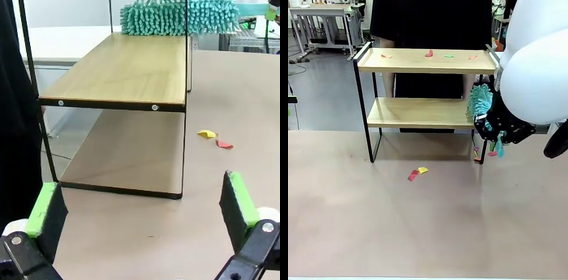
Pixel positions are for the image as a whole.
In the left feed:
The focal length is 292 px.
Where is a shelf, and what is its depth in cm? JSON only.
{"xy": [127, 67], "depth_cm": 47.6}
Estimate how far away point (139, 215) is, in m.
0.397
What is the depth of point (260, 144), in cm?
52.5
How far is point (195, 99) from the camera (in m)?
0.715
